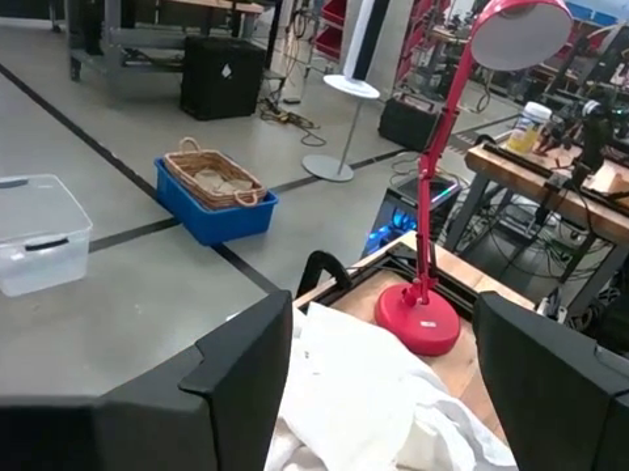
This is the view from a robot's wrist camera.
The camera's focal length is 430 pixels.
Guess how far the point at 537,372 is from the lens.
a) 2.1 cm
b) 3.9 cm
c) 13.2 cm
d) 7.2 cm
d
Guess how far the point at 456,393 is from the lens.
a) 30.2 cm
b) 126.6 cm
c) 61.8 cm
c
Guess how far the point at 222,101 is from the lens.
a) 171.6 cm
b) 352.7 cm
b
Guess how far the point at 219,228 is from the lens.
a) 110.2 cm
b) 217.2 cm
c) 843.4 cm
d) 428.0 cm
b
